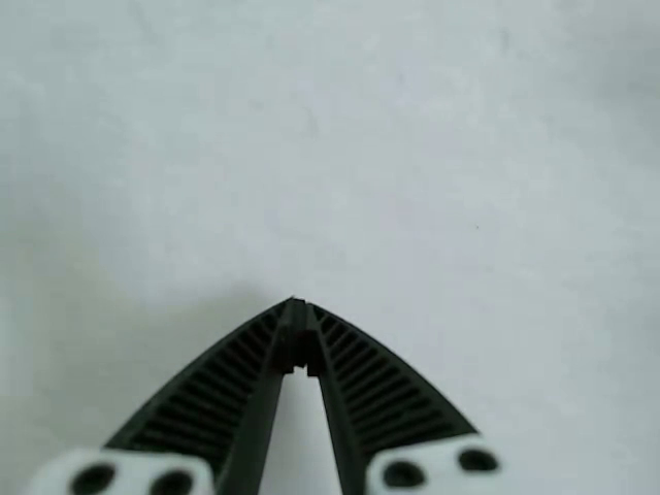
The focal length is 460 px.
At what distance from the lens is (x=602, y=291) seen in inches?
5.46

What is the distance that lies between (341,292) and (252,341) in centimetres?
4.2

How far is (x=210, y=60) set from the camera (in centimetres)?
16.1

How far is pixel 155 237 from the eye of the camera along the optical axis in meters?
0.15

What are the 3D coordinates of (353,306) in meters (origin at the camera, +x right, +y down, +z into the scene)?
(0.007, 0.018, 0.143)

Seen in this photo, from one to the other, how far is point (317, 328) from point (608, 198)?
0.10m

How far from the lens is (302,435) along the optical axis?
0.456 ft

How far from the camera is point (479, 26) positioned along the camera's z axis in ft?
0.51

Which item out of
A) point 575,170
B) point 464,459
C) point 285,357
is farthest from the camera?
point 575,170

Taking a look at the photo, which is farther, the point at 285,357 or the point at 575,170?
the point at 575,170

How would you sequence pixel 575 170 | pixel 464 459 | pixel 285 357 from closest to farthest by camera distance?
pixel 464 459
pixel 285 357
pixel 575 170

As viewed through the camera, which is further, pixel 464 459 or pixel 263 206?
pixel 263 206

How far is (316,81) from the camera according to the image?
0.515ft

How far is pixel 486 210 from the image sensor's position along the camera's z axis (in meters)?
0.14

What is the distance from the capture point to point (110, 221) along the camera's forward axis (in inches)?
6.08

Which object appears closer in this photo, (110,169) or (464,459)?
(464,459)

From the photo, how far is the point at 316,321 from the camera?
0.379 ft

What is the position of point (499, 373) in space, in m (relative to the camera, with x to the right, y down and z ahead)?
(0.050, 0.037, 0.138)

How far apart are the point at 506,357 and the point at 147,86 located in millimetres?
147

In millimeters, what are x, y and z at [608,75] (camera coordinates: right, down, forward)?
(89, -55, 149)

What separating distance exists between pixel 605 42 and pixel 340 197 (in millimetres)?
99

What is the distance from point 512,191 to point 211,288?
99 mm

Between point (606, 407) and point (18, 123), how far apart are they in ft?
0.69
